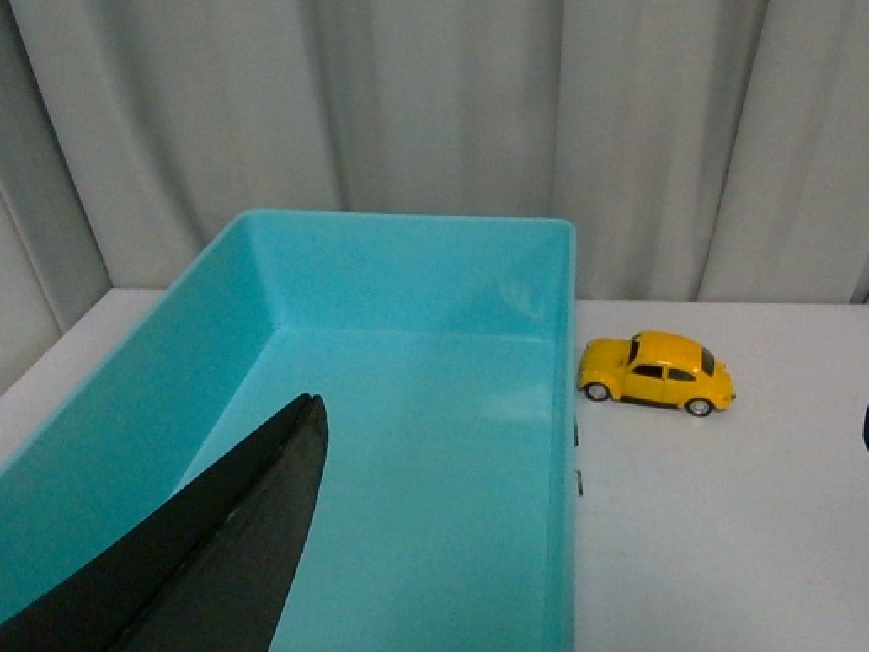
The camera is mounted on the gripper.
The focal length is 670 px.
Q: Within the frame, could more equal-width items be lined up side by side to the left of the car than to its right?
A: Yes
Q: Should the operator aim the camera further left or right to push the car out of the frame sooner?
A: Left
